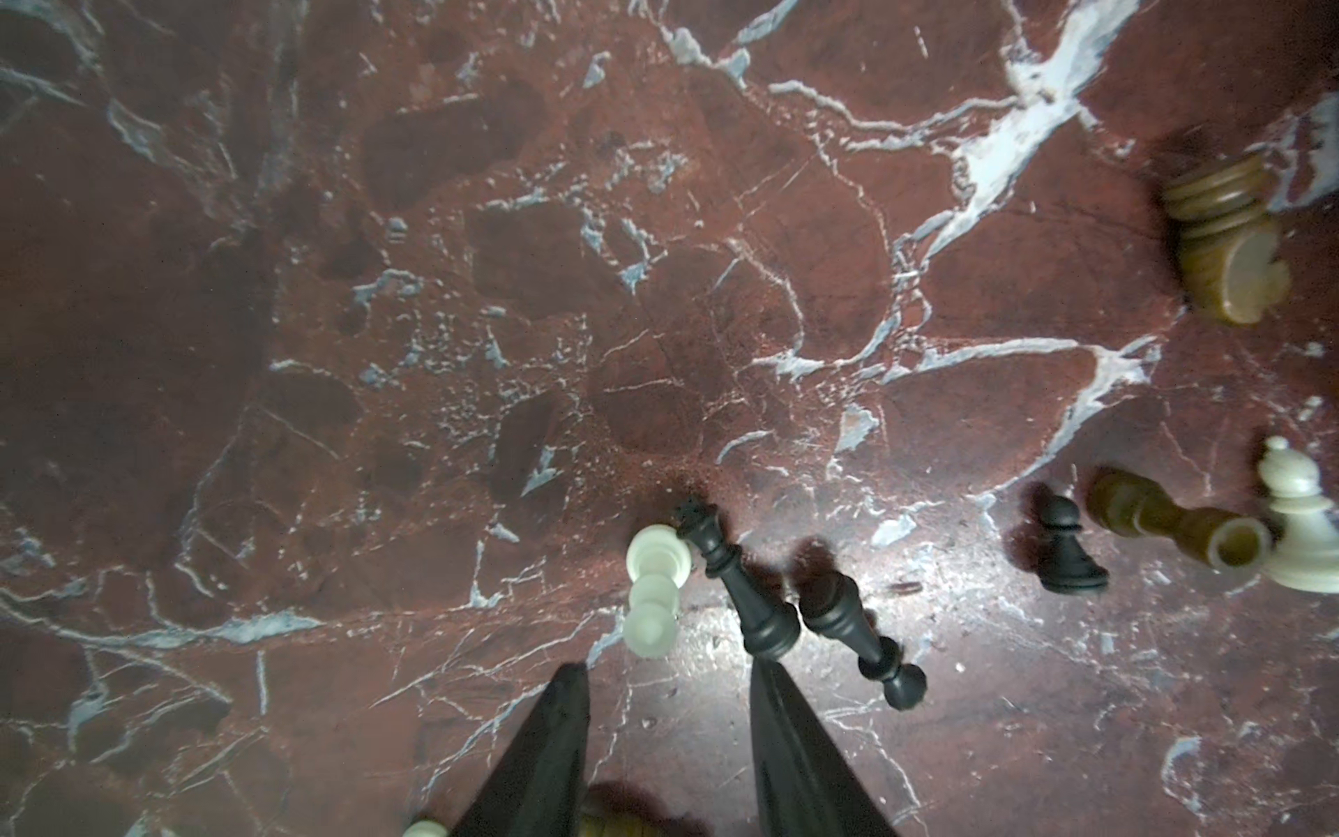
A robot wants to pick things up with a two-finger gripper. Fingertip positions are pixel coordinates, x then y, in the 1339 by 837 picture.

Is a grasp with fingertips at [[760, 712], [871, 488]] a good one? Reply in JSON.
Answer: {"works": true}

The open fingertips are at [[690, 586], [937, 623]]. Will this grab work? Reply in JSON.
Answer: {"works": false, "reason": "finger_hits_object"}

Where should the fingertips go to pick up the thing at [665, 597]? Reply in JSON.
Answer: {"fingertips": [[753, 663], [819, 527]]}

